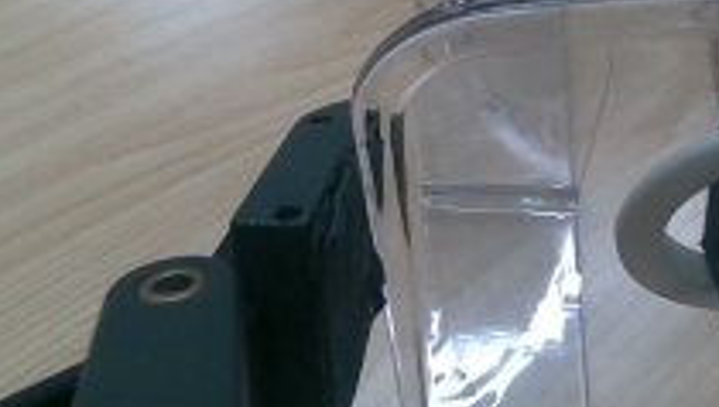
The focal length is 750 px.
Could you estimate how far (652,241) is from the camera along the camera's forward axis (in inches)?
3.80

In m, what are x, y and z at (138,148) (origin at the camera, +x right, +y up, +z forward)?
(-0.068, 0.018, 0.253)

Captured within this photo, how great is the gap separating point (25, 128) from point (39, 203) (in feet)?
0.11

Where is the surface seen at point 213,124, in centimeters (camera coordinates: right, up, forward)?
(-4.6, 2.6, 25.4)

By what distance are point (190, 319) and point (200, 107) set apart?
19.2 cm

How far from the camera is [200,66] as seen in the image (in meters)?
0.27

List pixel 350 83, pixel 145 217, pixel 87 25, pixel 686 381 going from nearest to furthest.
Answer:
pixel 686 381 → pixel 145 217 → pixel 350 83 → pixel 87 25

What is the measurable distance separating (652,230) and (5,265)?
0.644 ft

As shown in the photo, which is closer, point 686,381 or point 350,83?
point 686,381

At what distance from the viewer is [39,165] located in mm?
253

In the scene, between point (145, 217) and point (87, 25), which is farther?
point (87, 25)

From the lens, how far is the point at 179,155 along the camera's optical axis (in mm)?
249

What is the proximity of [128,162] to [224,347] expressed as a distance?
0.623 feet

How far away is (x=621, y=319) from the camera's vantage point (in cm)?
19.8

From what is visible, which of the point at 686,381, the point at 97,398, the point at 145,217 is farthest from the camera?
the point at 145,217

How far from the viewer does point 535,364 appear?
19.5 cm

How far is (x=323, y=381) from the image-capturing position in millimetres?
87

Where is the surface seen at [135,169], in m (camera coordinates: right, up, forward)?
(-0.068, 0.011, 0.248)

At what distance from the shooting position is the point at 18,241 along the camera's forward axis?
0.24 meters

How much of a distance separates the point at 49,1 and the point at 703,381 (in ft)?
0.86

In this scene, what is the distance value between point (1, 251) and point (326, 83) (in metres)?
0.11

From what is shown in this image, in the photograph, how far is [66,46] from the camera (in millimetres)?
283

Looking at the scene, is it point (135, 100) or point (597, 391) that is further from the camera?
point (135, 100)
